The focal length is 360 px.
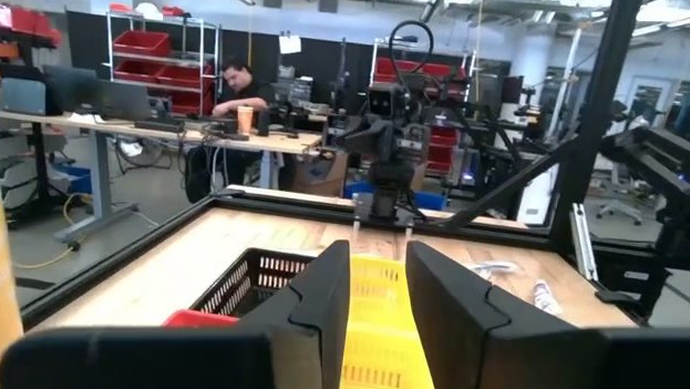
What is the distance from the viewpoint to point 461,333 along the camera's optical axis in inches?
2.62

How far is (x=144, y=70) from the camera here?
502.7 cm

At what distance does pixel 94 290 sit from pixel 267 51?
429.0 cm

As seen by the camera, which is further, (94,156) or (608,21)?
(94,156)

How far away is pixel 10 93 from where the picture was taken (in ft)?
7.070

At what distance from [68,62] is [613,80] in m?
6.448

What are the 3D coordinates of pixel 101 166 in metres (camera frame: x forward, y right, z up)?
(2.644, -1.803, 0.205)

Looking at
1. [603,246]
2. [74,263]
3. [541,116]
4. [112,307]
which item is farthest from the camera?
[541,116]

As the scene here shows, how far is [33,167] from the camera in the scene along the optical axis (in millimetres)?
2607

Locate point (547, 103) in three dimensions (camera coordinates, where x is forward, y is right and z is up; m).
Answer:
(3.682, 2.100, 0.941)

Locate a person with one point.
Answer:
(239,89)

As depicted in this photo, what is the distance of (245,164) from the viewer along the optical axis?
2591 mm

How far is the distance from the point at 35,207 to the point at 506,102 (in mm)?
4243

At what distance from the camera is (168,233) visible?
2.006ft

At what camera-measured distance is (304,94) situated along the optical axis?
3951mm

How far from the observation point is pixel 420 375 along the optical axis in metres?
0.317

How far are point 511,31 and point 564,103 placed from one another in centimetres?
126.5

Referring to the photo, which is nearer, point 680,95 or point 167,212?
point 167,212
